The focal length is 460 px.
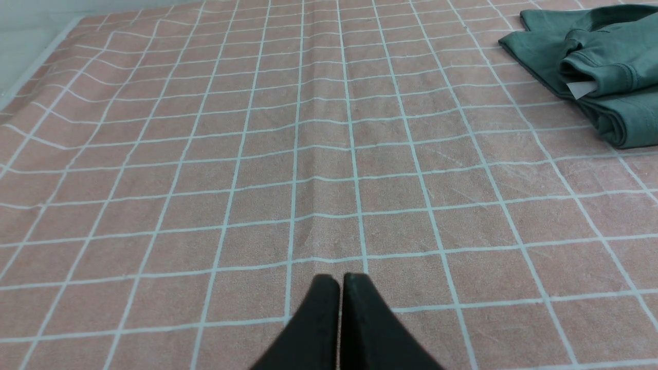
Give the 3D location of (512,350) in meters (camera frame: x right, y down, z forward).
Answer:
(0.090, 0.079, 0.231)

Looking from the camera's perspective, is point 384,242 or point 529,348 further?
point 384,242

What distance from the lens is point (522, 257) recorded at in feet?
0.901

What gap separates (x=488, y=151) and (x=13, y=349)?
333mm

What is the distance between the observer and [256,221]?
32.0 cm

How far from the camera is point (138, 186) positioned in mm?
361

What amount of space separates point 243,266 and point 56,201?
0.172 metres

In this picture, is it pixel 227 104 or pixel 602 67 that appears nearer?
pixel 602 67

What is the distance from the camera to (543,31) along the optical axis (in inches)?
19.17

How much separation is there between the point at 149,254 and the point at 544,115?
321mm

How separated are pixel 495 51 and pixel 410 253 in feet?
0.950

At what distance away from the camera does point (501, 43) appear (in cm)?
48.5

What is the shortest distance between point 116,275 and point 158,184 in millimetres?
89

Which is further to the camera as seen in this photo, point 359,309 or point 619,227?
point 619,227

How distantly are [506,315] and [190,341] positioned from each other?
6.68 inches

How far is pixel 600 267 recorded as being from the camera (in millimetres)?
264

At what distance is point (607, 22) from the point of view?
438 mm

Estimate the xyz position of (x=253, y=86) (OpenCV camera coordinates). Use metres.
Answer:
(-0.079, -0.107, 0.474)

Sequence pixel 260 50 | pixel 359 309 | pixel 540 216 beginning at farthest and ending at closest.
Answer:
pixel 260 50, pixel 540 216, pixel 359 309

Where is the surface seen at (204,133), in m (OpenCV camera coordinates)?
(-0.112, -0.051, 0.411)

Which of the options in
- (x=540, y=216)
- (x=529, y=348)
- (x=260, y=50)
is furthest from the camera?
(x=260, y=50)

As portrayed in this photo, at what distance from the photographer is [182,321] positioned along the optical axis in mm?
263

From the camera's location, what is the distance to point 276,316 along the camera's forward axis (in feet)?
0.851
